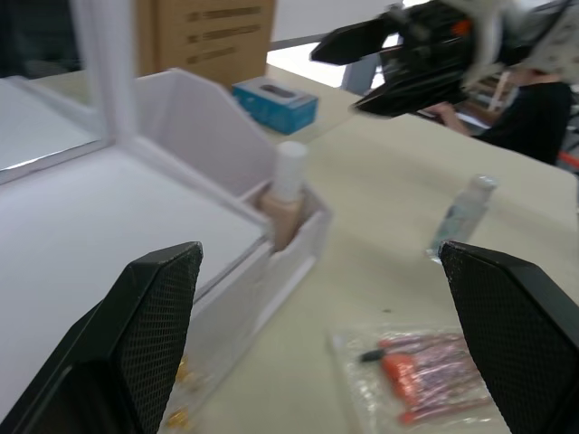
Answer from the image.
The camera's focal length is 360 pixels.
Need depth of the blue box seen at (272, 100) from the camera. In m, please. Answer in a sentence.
Measured from the camera, the blue box seen at (272, 100) is 0.55 m away.
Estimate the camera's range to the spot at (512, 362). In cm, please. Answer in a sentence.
The range from the camera to the spot at (512, 362) is 7 cm.
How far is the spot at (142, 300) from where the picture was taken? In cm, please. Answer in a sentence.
Along the camera's viewing axis, the spot at (142, 300) is 7 cm out.
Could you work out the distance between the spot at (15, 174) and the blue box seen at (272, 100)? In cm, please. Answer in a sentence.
The distance separating the spot at (15, 174) and the blue box seen at (272, 100) is roughly 41 cm.
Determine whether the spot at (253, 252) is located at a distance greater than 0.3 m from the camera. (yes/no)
No.
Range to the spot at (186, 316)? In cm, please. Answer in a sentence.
The spot at (186, 316) appears at a camera distance of 9 cm.
